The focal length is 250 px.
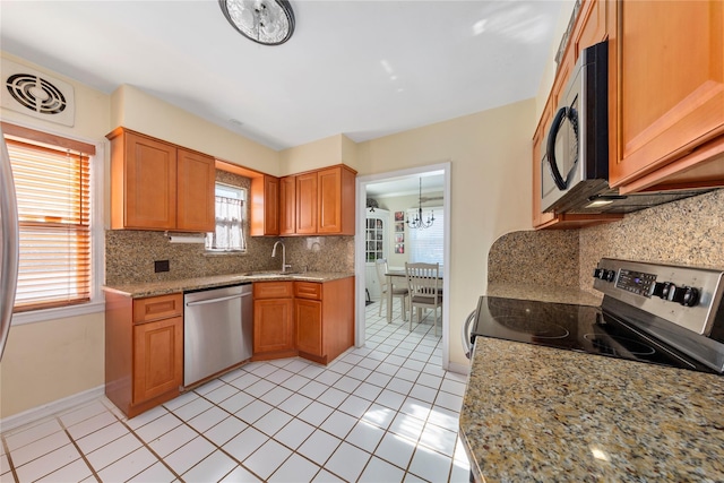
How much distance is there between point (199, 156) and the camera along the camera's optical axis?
8.13ft

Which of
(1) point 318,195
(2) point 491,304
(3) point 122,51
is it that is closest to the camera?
(2) point 491,304

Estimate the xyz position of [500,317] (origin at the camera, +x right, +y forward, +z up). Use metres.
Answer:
(0.65, 1.18, -0.36)

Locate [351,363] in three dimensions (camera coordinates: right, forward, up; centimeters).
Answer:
(-11, 259, -127)

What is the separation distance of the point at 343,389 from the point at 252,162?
2.63 metres

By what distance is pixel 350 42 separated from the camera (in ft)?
5.22

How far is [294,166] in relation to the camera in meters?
3.21

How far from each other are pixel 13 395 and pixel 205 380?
3.64 feet

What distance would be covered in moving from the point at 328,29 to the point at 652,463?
2048 millimetres

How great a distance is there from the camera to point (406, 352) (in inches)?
112

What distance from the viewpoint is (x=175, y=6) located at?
1361mm

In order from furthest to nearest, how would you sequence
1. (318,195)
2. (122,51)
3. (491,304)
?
1. (318,195)
2. (122,51)
3. (491,304)

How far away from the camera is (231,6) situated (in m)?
1.34

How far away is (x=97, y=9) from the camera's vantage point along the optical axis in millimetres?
1388

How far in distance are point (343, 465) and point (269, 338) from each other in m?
1.53

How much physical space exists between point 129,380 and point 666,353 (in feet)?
9.26

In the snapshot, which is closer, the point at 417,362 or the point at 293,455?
the point at 293,455

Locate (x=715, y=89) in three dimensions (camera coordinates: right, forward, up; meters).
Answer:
(0.54, 0.38, 0.23)

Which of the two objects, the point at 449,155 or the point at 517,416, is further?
the point at 449,155

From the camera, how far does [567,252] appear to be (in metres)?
1.93

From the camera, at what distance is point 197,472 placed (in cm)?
134

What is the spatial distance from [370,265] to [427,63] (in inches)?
159

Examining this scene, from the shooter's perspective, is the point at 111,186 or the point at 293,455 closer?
the point at 293,455
